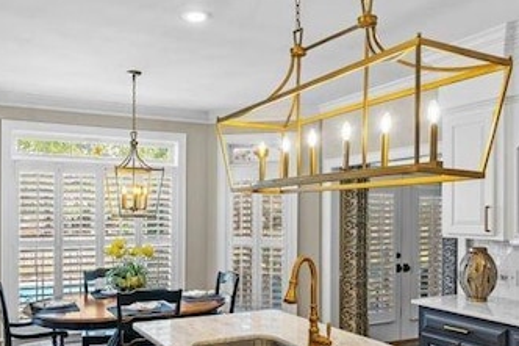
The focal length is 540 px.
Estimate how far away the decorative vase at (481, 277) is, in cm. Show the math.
Endpoints: (478, 246), (478, 302)
Physical span ≈ 38.2 cm
Span in the image = 302 − 246 = 56 px
Distance from the camera = focal length × physical span / span in the image = 540 × 38.2 / 56 = 368.4 cm
